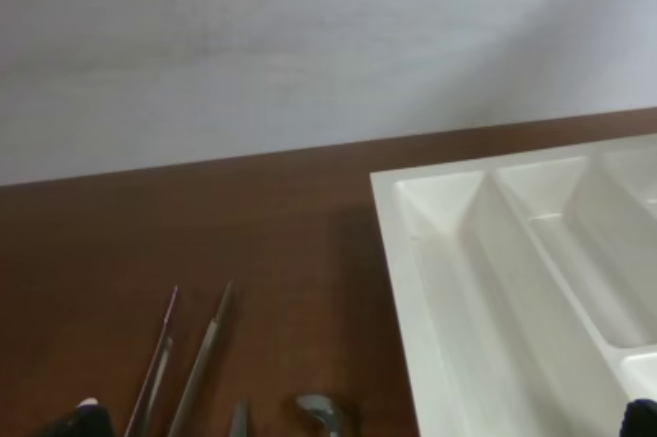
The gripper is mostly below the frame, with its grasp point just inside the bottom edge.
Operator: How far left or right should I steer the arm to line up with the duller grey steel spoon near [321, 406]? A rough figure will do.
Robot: Roughly 3 centimetres to the left.
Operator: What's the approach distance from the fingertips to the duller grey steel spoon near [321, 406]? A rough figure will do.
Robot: About 16 centimetres along the axis.
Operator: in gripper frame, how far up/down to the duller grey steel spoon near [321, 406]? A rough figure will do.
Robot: Shift 14 centimetres down.
